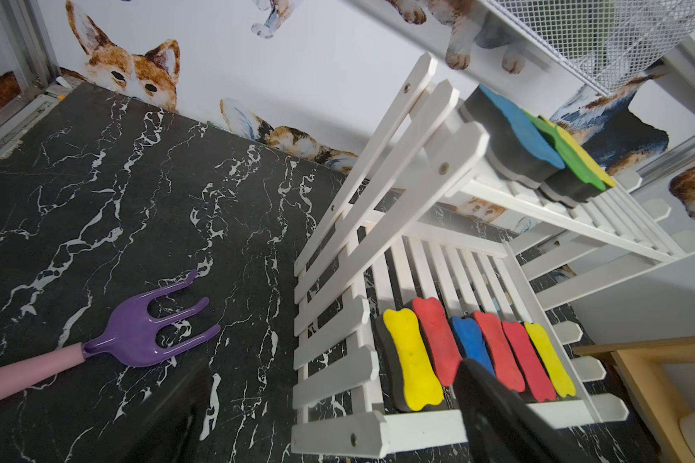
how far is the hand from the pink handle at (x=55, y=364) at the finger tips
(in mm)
275
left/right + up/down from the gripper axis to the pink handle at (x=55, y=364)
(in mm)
238 left, 110 down
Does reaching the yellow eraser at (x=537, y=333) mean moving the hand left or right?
right
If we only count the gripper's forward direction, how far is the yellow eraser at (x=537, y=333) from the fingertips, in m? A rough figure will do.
0.15
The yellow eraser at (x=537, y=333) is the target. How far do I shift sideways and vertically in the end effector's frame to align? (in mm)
236 right, 152 down
